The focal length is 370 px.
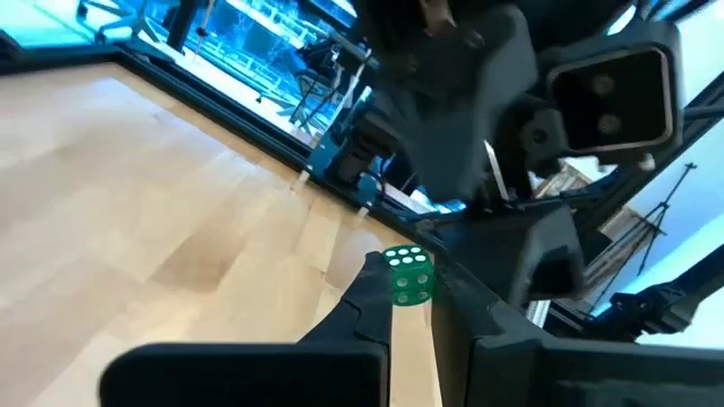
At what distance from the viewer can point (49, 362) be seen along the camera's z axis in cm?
21.0

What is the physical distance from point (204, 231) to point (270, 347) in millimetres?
362

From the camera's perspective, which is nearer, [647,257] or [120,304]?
[120,304]

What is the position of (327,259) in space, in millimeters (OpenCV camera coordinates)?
(-46, 64, 451)

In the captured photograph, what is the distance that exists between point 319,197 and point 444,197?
439 mm

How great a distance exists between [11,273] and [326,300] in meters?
0.251

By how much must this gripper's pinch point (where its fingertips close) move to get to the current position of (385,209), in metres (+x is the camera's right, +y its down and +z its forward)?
(0.023, -0.015, 0.503)

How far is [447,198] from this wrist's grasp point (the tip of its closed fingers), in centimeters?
4.2

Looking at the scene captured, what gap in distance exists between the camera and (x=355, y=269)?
0.469 metres

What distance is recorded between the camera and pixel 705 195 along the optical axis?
2394 mm

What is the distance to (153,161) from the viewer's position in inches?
15.79

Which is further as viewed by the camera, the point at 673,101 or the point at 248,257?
the point at 248,257

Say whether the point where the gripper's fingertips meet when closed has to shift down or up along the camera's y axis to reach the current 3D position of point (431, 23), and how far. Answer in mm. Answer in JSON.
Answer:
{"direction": "up", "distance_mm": 98}

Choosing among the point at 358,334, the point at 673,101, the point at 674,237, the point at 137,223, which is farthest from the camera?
the point at 674,237

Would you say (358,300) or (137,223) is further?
(137,223)

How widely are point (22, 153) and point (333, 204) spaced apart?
0.362 metres

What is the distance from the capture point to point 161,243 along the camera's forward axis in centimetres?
32.1

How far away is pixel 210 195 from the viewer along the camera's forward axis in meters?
0.415

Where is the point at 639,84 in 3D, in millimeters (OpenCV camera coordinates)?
(122, -55, 161)

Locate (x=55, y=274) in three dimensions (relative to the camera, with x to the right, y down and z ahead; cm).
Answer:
(-21.3, 4.6, 24.9)

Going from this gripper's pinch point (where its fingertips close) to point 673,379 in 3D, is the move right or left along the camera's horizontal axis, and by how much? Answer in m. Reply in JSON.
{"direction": "right", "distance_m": 0.021}

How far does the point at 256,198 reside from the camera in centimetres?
46.3

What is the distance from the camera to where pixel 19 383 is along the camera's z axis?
195 mm

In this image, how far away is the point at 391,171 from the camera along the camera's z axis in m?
0.679

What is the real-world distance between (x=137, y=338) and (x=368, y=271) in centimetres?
23.4

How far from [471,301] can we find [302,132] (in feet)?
2.076

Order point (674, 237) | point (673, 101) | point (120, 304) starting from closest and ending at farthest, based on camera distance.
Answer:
point (673, 101) → point (120, 304) → point (674, 237)
